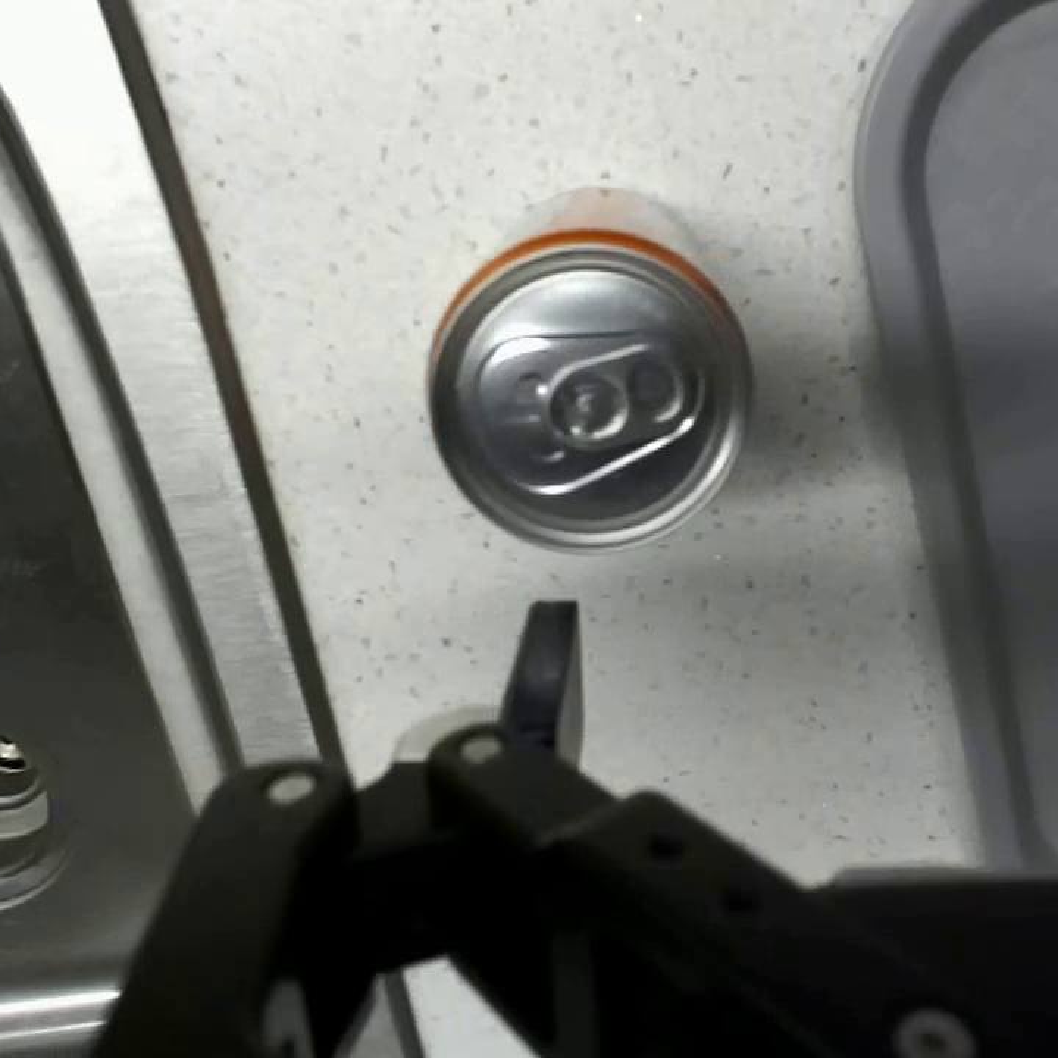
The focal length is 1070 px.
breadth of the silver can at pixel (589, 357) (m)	0.05
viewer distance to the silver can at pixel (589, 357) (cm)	18
